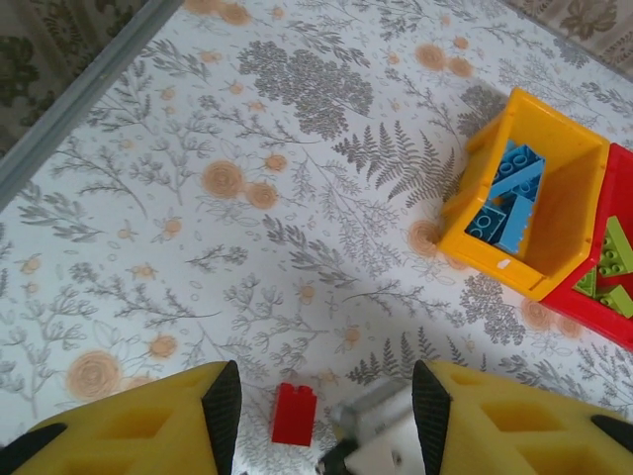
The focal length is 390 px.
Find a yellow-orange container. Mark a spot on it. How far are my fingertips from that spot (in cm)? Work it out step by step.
Where the fingertips would meet: at (327, 379), depth ≈ 9.4 cm
Yellow-orange container: at (559, 233), depth ≈ 39.2 cm
Ahead = object depth − fingertip depth = 39.2 − 9.4 = 29.8 cm
Right of the fingertips ≈ 24.4 cm
Down from the fingertips ≈ -4.0 cm
Total distance = √(ahead² + right² + down²) = √(29.8² + 24.4² + (-4.0)²) = 38.7 cm
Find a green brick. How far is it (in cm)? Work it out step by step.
Pixel: (616, 259)
Edge pixels: (615, 217), (615, 275)
Span in pixels = 275 − 217 = 58 px
Physical span ≈ 6.5 cm
Depth = focal length × physical span ÷ span in pixels = 390 × 6.5 ÷ 58 = 43.7 cm
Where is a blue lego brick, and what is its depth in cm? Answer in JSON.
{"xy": [506, 239], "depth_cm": 39.0}
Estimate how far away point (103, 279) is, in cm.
33.0
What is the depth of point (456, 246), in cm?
37.2
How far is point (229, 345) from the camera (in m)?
0.338
